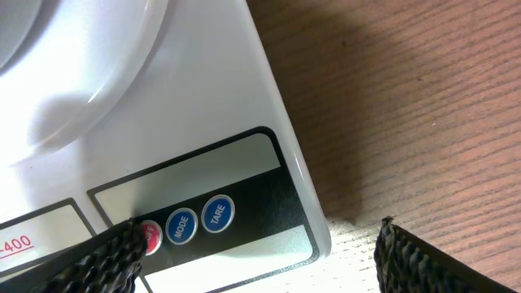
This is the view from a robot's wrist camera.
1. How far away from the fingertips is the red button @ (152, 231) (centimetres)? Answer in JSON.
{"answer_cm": 3.9}
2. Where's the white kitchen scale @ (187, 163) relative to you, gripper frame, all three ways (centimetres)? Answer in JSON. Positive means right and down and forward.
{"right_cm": -2.4, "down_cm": -2.8, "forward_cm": 0.6}
